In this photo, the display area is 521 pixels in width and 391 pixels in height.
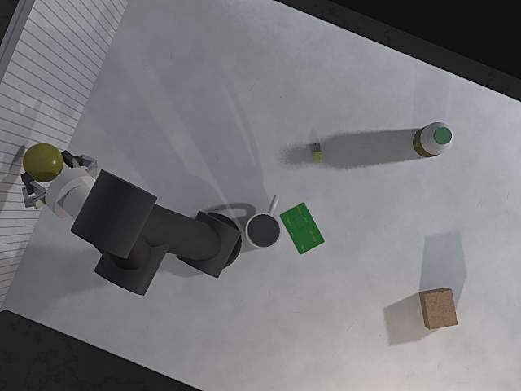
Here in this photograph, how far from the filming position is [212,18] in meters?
2.007

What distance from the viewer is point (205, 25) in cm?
200.7

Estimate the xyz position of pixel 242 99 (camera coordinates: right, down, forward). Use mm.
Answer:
(-33, -183, 2005)

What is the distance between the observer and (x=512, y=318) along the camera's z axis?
199.7 centimetres

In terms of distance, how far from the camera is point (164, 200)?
2.001 meters

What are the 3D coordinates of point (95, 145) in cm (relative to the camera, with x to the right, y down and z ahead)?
(-31.5, -9.6, 200.3)

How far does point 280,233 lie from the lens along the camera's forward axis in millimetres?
1891

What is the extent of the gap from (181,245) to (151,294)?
0.439 meters

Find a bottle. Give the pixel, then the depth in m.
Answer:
[432, 140], 1.846 m

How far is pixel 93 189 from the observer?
4.443ft

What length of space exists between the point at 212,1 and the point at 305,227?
1.537 feet

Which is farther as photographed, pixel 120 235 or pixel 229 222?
pixel 229 222

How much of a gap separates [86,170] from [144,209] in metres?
0.318

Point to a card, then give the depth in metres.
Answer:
(302, 228), 1.999 metres

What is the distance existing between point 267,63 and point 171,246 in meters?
0.576

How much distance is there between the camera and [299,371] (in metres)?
1.995

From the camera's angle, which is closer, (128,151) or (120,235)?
(120,235)

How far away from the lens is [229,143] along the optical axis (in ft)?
6.572
